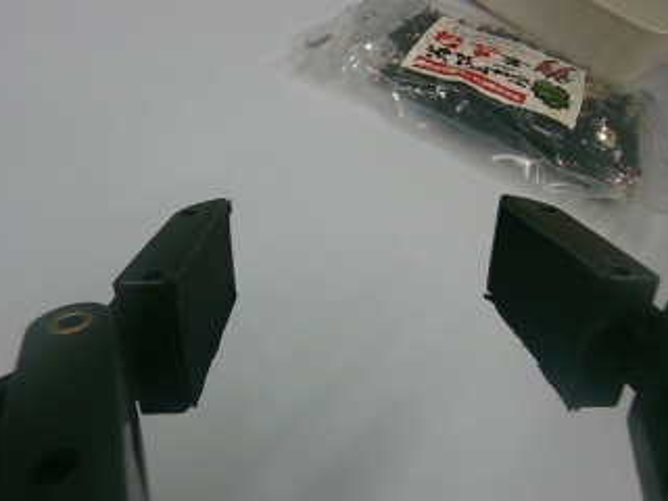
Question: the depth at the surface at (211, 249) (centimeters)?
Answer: 9.3 cm

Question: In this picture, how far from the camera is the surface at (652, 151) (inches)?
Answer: 12.0 in

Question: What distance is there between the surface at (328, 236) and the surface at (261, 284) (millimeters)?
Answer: 45 mm

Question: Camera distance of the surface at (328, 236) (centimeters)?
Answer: 22.7 cm

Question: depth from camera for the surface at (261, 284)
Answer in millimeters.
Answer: 202 mm

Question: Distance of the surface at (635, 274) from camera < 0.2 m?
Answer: yes

